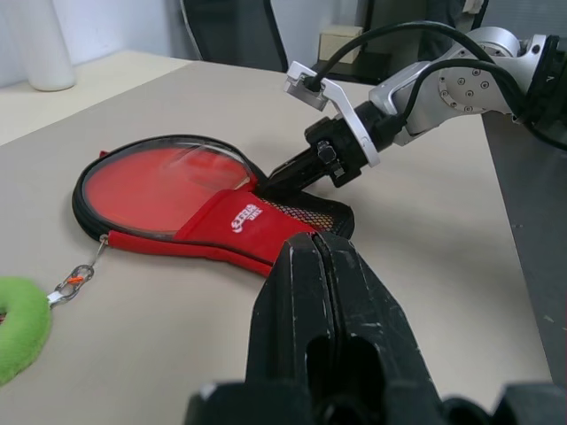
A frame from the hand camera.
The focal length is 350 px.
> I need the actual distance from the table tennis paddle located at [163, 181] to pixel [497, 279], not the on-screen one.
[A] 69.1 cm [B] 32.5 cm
B
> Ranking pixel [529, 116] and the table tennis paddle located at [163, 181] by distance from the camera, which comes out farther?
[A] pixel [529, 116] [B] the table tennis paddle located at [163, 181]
B
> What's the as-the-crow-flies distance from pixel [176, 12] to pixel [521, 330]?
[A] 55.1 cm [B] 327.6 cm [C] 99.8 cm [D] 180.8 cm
C
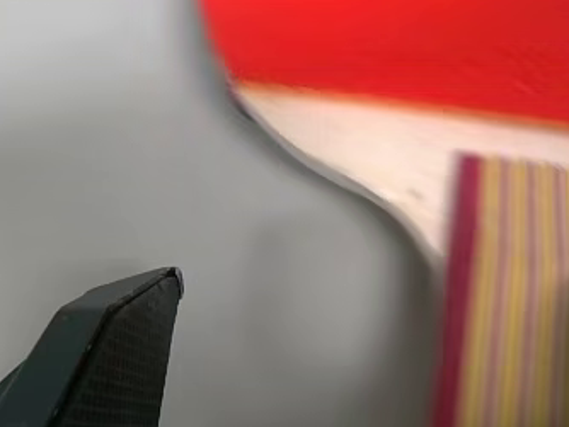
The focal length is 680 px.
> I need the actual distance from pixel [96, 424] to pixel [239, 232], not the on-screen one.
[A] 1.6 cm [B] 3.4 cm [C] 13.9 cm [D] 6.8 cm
D
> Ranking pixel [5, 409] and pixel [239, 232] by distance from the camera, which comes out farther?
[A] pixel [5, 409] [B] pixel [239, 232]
B
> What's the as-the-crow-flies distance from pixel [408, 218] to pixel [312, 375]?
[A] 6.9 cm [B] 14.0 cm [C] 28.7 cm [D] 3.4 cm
D
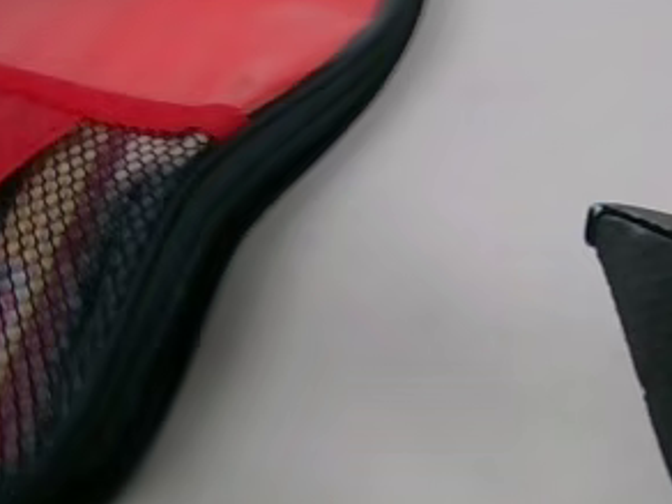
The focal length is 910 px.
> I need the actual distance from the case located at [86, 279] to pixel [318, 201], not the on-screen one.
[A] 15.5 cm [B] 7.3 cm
B
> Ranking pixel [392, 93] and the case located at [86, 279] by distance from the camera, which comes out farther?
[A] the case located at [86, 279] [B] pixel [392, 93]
B
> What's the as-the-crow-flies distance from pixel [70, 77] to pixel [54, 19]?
2.7 cm
